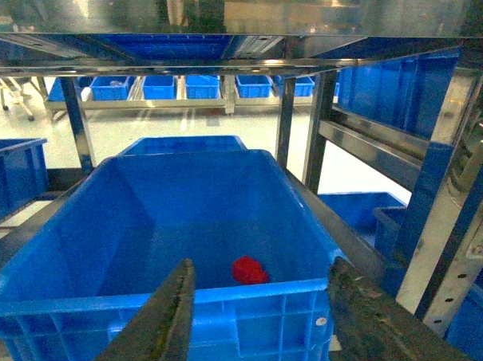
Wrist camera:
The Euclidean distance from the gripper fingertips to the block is 42 cm.
